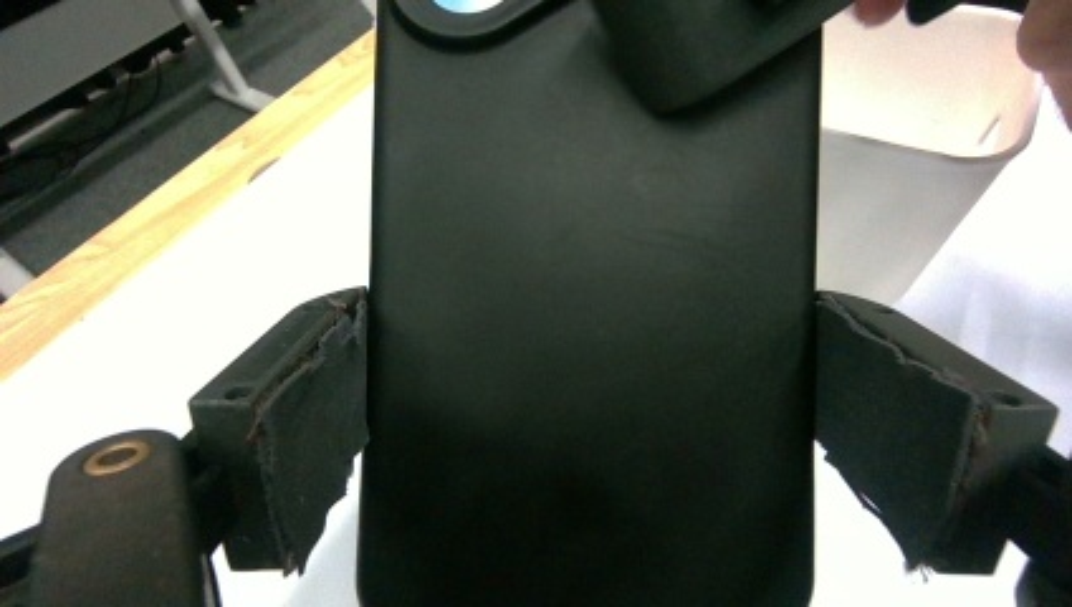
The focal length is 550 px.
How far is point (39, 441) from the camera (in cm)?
26.4
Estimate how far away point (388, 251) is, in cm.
8.5
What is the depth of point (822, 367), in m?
0.084
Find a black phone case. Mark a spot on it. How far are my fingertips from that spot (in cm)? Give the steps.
Where the fingertips would meet: at (582, 340), depth: about 11.4 cm
Black phone case: at (585, 474), depth: about 8.2 cm
Forward = object depth - fingertip depth = 8.2 - 11.4 = -3.2 cm
Right of the fingertips: about -0.2 cm
Down from the fingertips: about 1.8 cm
Straight-line distance = sqrt(forward^2 + right^2 + down^2) = sqrt((-3.2)^2 + (-0.2)^2 + 1.8^2) = 3.7 cm
